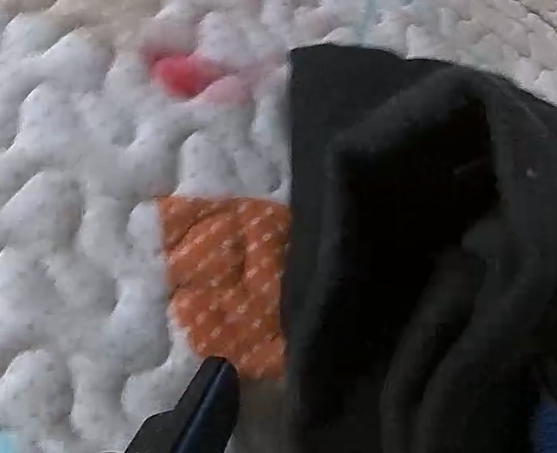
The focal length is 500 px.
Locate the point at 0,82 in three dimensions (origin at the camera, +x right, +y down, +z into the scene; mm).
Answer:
(-78, -38, 119)

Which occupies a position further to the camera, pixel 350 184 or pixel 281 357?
pixel 281 357

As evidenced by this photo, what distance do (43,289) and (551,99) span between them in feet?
0.878

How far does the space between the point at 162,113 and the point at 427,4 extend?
5.95 inches

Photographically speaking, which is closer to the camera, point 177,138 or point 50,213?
point 50,213

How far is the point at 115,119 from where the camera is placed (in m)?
0.133

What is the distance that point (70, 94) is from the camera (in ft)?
0.419

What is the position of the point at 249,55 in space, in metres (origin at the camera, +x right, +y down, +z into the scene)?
(-0.011, -0.056, 0.159)

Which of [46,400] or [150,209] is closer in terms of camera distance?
[46,400]

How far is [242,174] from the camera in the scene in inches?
5.85

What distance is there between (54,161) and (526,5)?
0.280 m

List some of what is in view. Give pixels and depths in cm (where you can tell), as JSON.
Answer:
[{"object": "black pants", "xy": [465, 321]}, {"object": "heart-patterned quilt", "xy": [56, 91], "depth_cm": 12.6}]

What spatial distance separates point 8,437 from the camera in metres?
0.099

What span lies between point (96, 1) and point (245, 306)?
0.335 feet

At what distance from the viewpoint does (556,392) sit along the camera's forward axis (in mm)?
85

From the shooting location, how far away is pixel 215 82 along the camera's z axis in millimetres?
151

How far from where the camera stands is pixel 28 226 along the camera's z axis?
0.115 meters

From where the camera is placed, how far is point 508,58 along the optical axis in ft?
0.786
